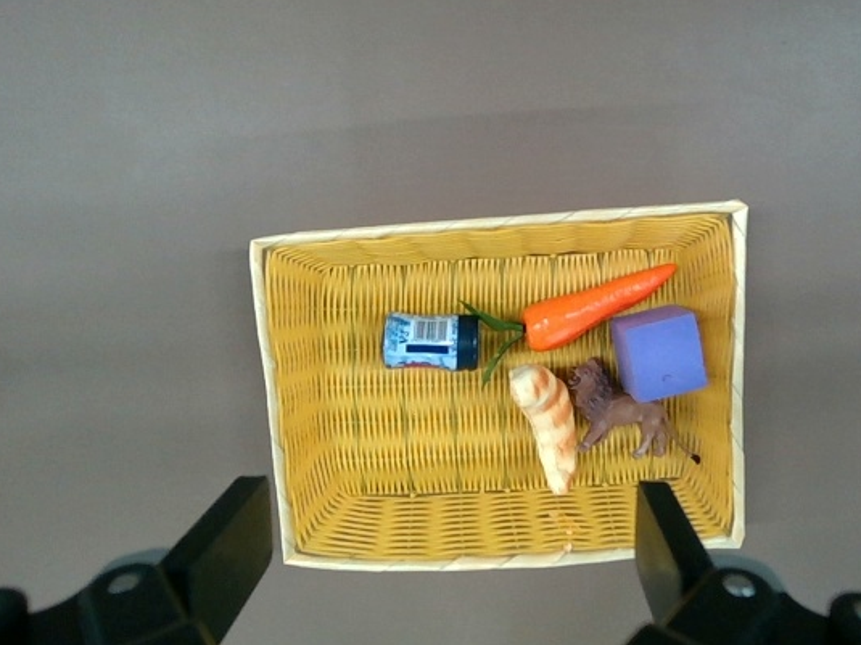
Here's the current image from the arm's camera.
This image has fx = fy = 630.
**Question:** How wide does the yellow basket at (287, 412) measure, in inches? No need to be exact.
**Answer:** About 15 in

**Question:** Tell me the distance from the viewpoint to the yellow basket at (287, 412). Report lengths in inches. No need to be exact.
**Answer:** About 20 in

